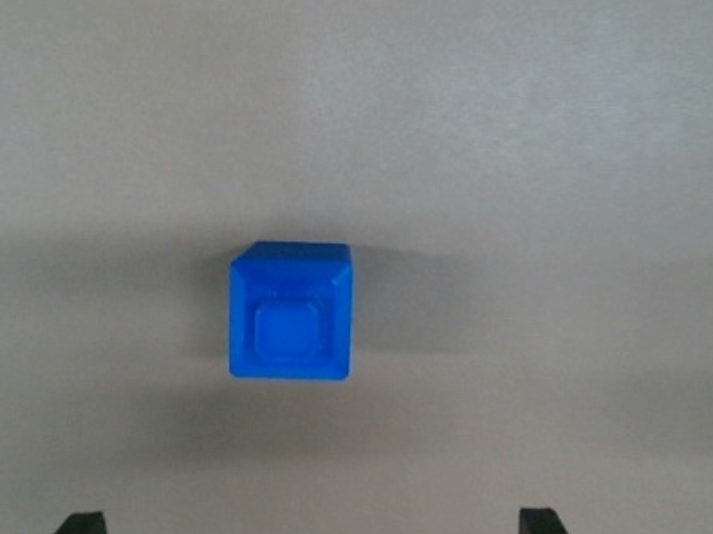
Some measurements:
The distance from the camera to the point at (259,143) comes out to 317 millimeters.
The Euclidean distance from the point at (372,453) to the point at (403,15) measures 204 millimeters.
In camera coordinates, the point at (372,453) has a depth of 335 millimeters.
